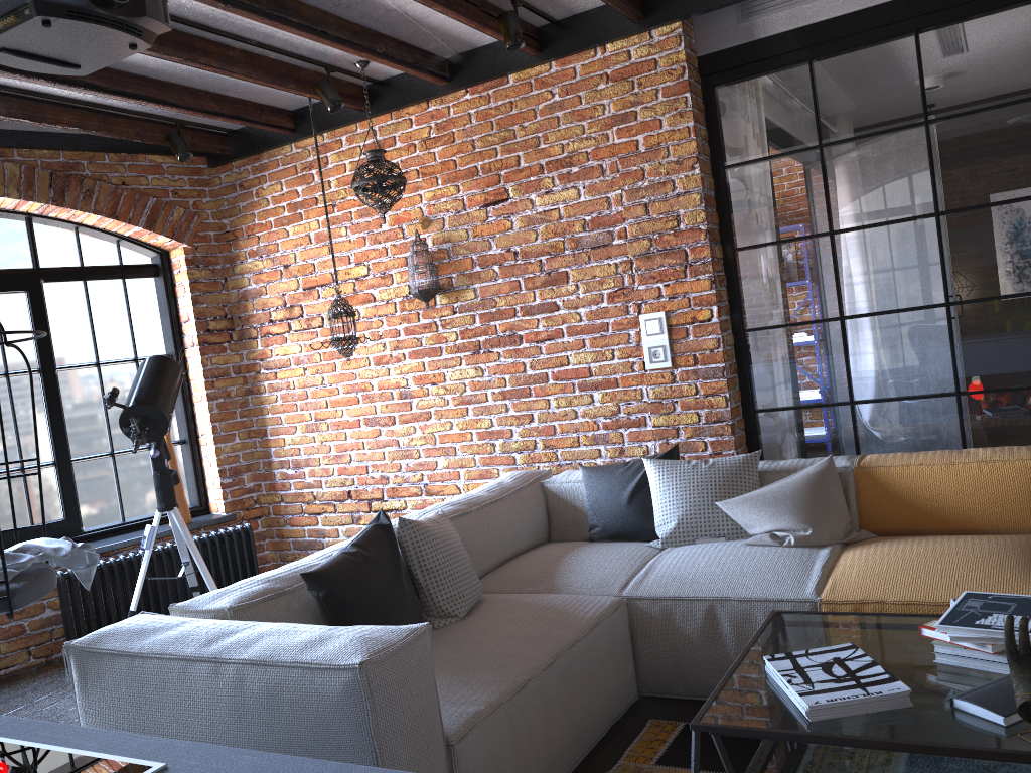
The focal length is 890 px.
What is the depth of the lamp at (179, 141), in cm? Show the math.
Opposite edges: (174, 122), (191, 158)
Actual span ≈ 21.5 cm
Span in pixels = √((191 − 174)² + (158 − 122)²) = 40 px
Distance from the camera = focal length × actual span / span in pixels = 890 × 21.5 / 40 = 478.4 cm
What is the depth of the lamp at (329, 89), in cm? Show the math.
Opposite edges: (320, 79), (335, 111)
Actual span ≈ 17.1 cm
Span in pixels = √((335 − 320)² + (111 − 79)²) = 35 px
Distance from the camera = focal length × actual span / span in pixels = 890 × 17.1 / 35 = 434.8 cm
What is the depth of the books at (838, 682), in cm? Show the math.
Opposite edges: (764, 656), (911, 705)
Actual span ≈ 34.8 cm
Span in pixels = √((911 − 764)² + (705 − 656)²) = 155 px
Distance from the camera = focal length × actual span / span in pixels = 890 × 34.8 / 155 = 199.8 cm
